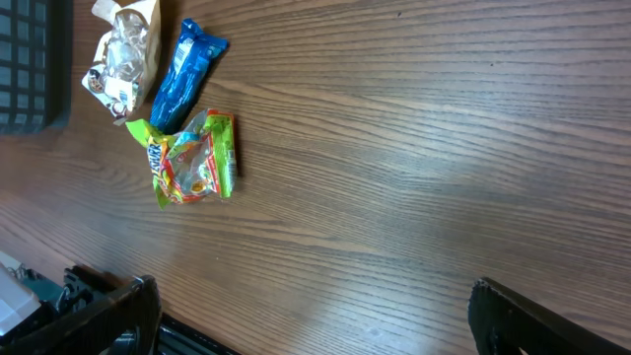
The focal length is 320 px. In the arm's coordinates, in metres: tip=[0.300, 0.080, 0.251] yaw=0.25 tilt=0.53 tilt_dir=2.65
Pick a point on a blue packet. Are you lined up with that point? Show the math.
Blue packet: at (200, 47)
Where the gripper would land: (413, 192)
Error right in the image ≈ -0.257 m
Error up in the image ≈ 0.170 m
Image right, in the arm's axes = (cos(yaw), sin(yaw)) = (cos(0.25), sin(0.25)) = (0.969, 0.247)
Image up, in the arm's axes = (-sin(yaw), cos(yaw)) = (-0.247, 0.969)
Move = error right * image right + error up * image up = -0.257 * (0.969, 0.247) + 0.170 * (-0.247, 0.969) = (-0.291, 0.101) m
Target = tip + move = (0.300, 0.080) + (-0.291, 0.101) = (0.009, 0.181) m
Length of the move = sqrt((-0.291)^2 + 0.101^2) = 0.308 m
Lined up (within 0.02 m)? 0.308 >= 0.02, so no
